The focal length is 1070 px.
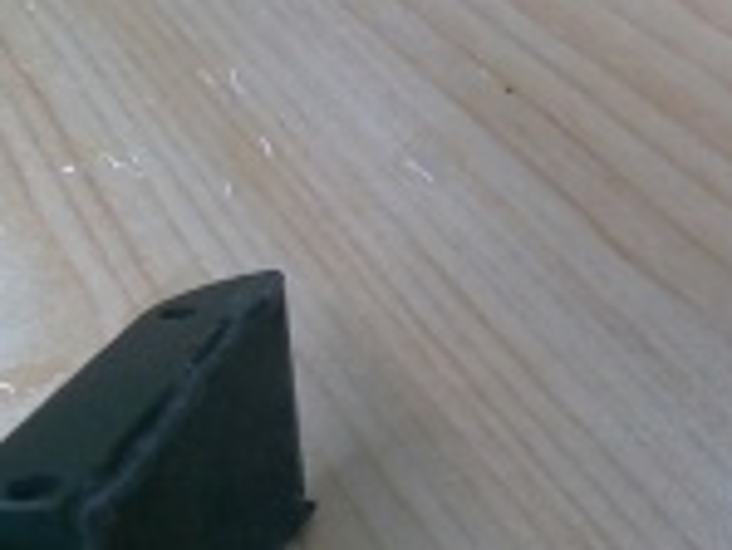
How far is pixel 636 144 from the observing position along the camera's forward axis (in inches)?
4.65

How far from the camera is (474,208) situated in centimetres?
11.8

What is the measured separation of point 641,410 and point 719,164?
0.101 feet

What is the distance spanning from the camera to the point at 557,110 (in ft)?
0.402

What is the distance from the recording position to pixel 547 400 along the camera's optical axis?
0.348 ft

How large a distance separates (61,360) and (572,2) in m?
0.071

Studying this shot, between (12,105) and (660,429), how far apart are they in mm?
85

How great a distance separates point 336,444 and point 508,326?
0.068 feet

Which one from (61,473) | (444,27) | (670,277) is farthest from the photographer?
(444,27)

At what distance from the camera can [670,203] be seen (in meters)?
0.114

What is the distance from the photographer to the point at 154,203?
127 mm

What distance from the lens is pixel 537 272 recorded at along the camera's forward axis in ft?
0.371

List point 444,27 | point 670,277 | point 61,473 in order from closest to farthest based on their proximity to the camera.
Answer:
point 61,473 → point 670,277 → point 444,27

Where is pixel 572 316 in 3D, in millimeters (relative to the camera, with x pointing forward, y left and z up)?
(110, -22, -4)

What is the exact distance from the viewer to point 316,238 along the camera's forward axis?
12.1cm

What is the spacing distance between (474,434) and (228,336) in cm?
3.6

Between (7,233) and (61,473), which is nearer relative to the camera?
(61,473)

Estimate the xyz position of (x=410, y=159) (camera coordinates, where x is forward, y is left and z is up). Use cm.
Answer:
(12.3, -0.5, 1.3)

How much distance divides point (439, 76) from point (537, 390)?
4.2 cm

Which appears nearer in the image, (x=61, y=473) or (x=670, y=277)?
(x=61, y=473)

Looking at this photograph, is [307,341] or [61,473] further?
[307,341]

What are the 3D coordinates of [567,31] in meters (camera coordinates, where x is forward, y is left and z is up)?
(0.128, -0.024, 0.030)

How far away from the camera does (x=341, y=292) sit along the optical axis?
117 mm
